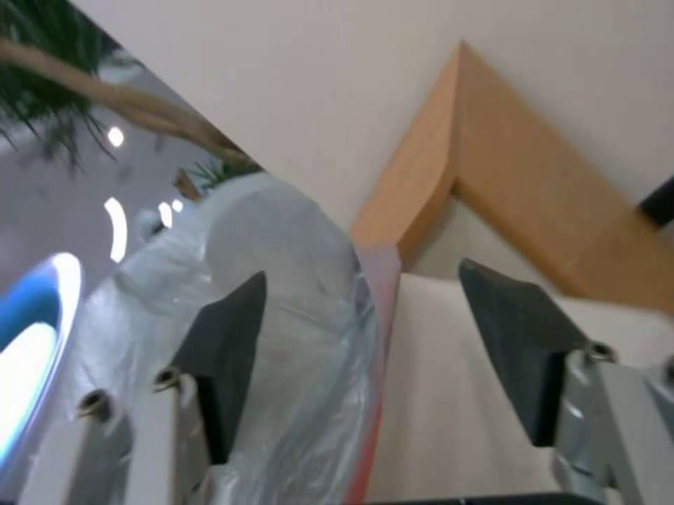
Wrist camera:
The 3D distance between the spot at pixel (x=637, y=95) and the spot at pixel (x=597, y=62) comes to eight centimetres.
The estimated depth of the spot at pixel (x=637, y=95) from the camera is fifty-four centimetres.
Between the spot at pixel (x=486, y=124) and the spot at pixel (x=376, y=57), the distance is twenty-nine centimetres.
